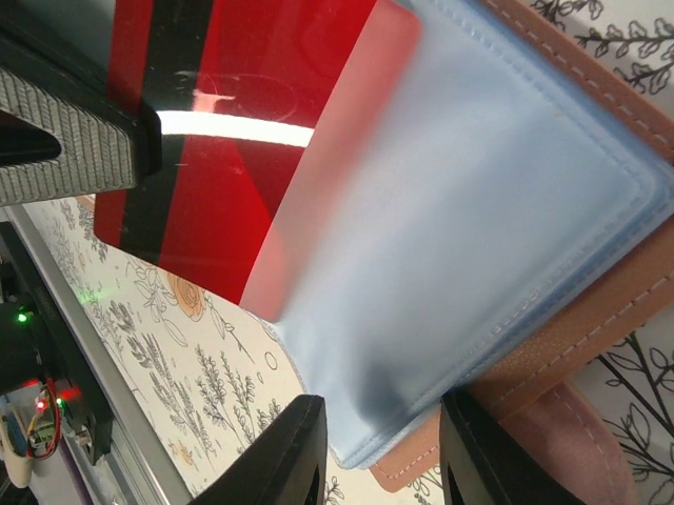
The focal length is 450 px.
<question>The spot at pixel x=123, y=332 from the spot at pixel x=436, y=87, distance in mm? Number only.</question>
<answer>235</answer>
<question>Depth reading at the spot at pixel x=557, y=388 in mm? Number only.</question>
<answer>75</answer>
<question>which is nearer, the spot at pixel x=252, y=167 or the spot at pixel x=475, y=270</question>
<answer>spot at pixel x=475, y=270</answer>
